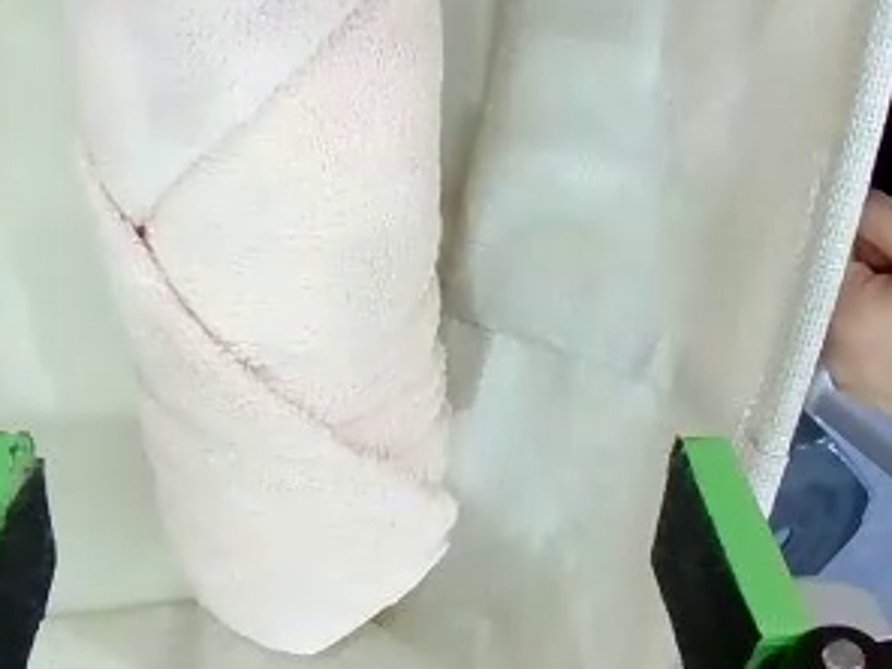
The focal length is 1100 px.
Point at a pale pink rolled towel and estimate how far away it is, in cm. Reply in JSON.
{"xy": [254, 272], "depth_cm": 20.7}
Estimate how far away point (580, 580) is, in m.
0.262
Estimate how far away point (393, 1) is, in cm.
19.4
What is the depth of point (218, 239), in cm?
20.3
